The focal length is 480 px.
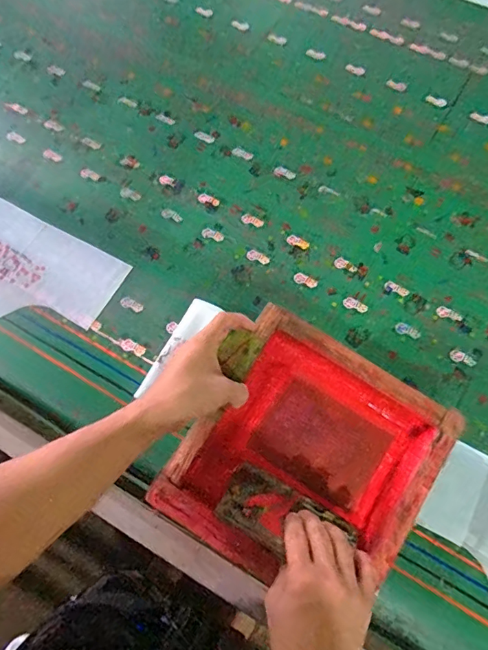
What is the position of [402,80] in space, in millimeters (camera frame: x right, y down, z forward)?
(267, -412, 816)

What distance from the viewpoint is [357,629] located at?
404mm

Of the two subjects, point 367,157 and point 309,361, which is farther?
point 367,157

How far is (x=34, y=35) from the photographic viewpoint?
0.882m

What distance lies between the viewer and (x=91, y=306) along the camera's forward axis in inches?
26.19

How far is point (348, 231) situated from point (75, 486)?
501 millimetres

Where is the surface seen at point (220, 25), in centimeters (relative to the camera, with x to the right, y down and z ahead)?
(-4.2, -53.4, 86.0)

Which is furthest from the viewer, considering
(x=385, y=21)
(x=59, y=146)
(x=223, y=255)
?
(x=385, y=21)

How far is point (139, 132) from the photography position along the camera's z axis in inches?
30.80

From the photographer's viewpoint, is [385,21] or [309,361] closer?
[309,361]

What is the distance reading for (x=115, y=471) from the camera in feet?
1.452

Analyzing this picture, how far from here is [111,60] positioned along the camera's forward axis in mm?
848

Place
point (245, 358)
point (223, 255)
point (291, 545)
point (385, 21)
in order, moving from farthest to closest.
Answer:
point (385, 21) > point (223, 255) > point (245, 358) > point (291, 545)

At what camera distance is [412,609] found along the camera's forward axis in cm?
52.9

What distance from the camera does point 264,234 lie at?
0.709m

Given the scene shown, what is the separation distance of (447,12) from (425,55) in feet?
0.370

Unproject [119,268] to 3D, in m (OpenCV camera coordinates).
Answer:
(-0.174, -0.079, 0.676)

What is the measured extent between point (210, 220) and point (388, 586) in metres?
0.527

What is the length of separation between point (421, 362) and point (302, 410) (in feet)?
0.592

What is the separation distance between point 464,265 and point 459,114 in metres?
0.279

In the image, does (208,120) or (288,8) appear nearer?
(208,120)

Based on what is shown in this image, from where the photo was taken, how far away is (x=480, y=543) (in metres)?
0.550

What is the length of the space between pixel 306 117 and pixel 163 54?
0.284 meters
